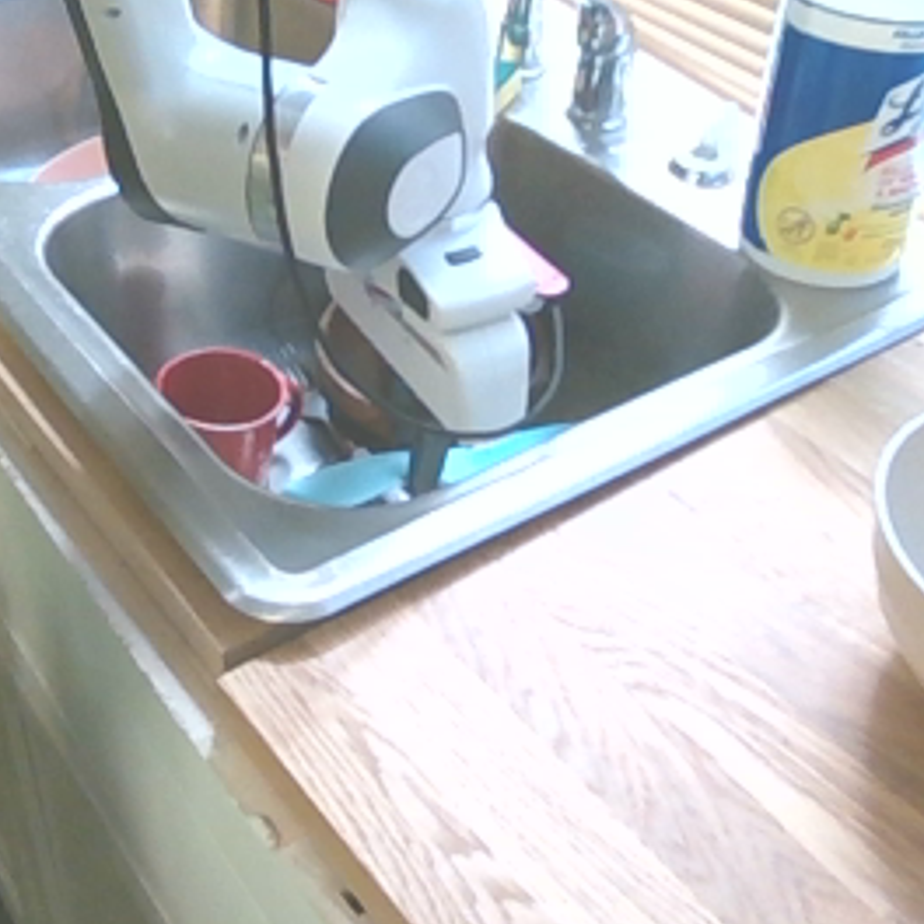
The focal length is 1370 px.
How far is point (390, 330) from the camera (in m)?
0.839
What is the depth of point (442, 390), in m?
0.789
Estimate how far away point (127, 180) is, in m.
0.714
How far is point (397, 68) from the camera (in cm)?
67.2
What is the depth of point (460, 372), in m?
0.748
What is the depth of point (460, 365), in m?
0.746
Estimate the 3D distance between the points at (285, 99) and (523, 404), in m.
0.227
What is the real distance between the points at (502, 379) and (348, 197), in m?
0.166
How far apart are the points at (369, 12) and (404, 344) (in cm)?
21.7
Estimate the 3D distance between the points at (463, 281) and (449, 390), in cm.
6.9
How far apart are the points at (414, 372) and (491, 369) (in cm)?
7.7
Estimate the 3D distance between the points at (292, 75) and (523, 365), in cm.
20.8
